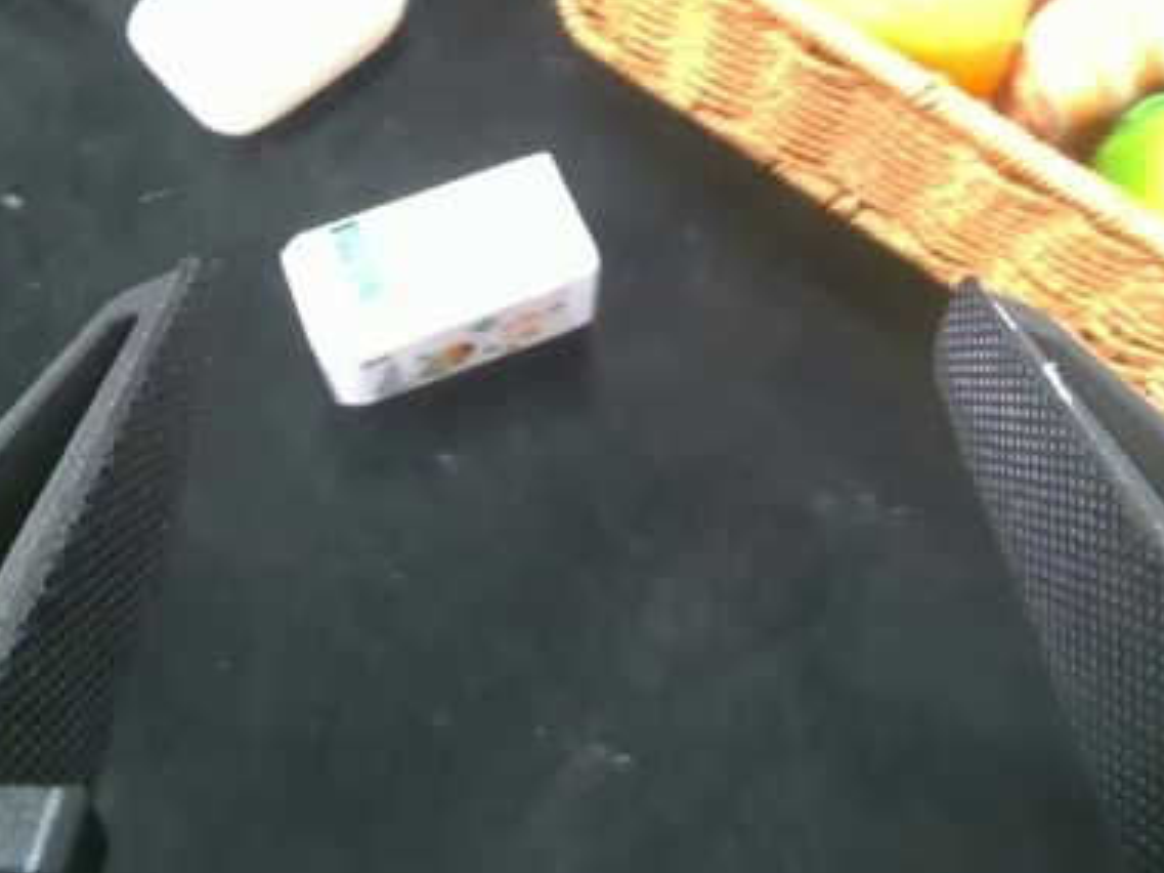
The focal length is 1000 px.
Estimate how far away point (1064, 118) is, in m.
0.291
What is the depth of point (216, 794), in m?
0.257
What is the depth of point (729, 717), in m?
0.266
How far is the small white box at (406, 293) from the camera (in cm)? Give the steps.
True size ~ 8.3 cm
Edge pixels: (304, 330), (585, 230)
Size in the image = sqrt((585 - 304)**2 + (330 - 230)**2) = 298 px
Depth = focal length * true size / size in the image = 1000 * 8.3 / 298 = 27.9 cm
